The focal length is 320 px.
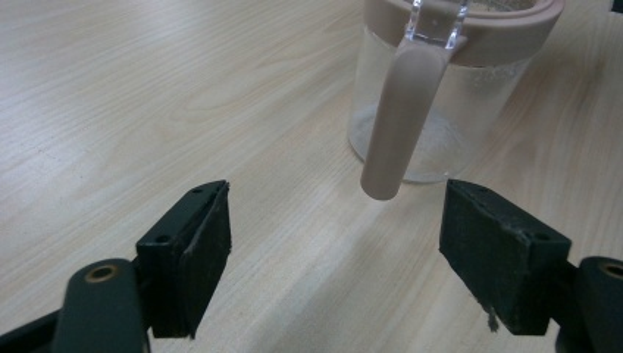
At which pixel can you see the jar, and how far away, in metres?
[432,94], 0.110 metres

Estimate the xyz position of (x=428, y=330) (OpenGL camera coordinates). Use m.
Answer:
(0.050, -0.065, -0.135)

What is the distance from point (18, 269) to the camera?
148mm

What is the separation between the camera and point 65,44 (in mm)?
278

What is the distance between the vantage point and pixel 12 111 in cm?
22.0

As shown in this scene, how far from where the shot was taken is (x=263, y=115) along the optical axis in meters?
0.223

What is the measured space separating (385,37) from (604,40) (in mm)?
319

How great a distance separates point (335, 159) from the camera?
0.198 m

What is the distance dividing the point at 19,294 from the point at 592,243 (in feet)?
0.907

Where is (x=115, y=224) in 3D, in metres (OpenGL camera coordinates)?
(-0.102, -0.025, -0.165)

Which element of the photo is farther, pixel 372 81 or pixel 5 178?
pixel 5 178

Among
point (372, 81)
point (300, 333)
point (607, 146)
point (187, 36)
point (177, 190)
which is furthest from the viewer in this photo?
point (187, 36)

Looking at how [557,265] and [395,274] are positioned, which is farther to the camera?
[395,274]

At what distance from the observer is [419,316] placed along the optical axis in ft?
0.455

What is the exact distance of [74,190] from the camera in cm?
17.8

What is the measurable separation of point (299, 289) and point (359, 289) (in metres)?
0.028

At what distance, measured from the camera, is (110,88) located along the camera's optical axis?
0.786 ft

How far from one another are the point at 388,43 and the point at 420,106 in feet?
0.128
